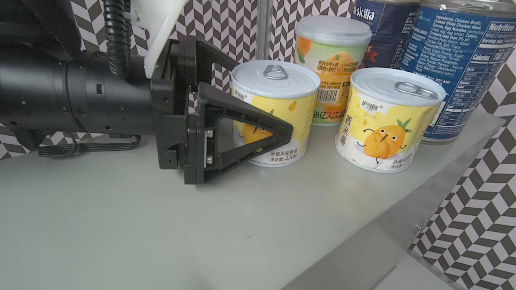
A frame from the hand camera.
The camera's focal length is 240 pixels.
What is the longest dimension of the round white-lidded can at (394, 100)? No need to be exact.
around 95 mm
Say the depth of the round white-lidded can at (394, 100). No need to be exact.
around 184 mm
